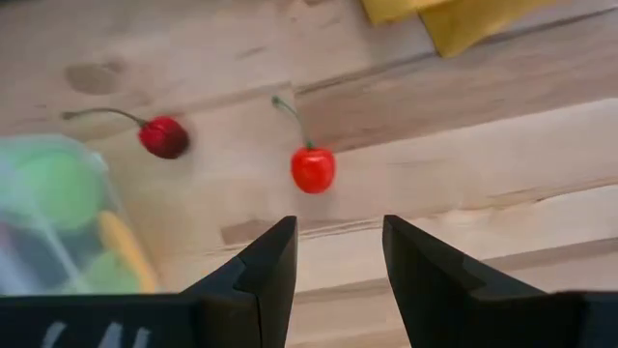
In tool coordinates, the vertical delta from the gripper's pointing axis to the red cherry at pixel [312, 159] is 0.7 centimeters up.
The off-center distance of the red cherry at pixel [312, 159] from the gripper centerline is 1.2 centimeters to the left.
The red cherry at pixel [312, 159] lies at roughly 15.8 centimeters from the camera.
